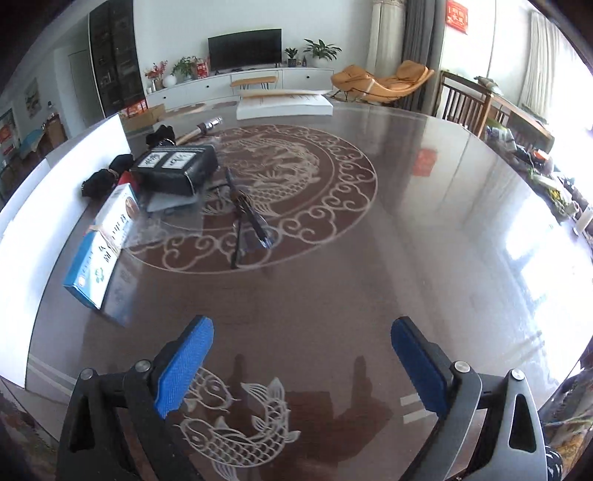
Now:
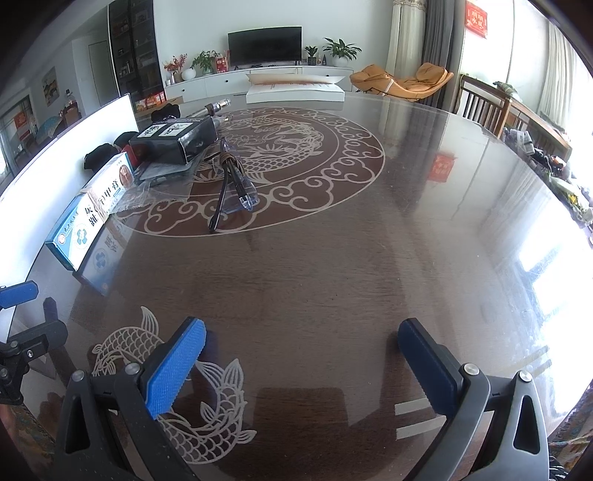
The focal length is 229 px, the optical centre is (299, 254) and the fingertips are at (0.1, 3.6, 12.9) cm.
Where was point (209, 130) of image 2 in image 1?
[211, 159]
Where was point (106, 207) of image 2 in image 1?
[117, 242]
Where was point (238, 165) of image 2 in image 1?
[247, 199]
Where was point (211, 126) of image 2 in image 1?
[212, 155]
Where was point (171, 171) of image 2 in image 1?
[178, 203]
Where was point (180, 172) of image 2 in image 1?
[188, 205]
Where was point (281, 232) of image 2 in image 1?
[296, 266]
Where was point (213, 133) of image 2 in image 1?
[215, 161]
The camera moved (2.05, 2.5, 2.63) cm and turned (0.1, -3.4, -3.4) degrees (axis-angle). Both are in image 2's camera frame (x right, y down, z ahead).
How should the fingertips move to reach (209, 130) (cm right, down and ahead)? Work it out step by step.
Match in image 1: (211, 159)
Lens distortion: too large to triangulate
Estimated depth: about 21.0 cm
Right of the camera: about -9.8 cm
Down from the camera: about -13.6 cm
From the fingertips = (right, down, depth) - fingertips = (-9.8, -13.6, 21.0) - (0.1, 3.6, 12.9) = (-9.9, -17.2, 8.1) cm
Between the fingers? no
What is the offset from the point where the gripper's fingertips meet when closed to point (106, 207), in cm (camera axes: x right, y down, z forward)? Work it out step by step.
Match in image 1: (117, 242)
Lens distortion: too large to triangulate
Estimated depth: about 17.1 cm
Right of the camera: about -20.2 cm
Down from the camera: about -4.9 cm
From the fingertips = (right, down, depth) - fingertips = (-20.2, -4.9, 17.1) - (0.1, 3.6, 12.9) = (-20.3, -8.5, 4.2) cm
Between the fingers? no
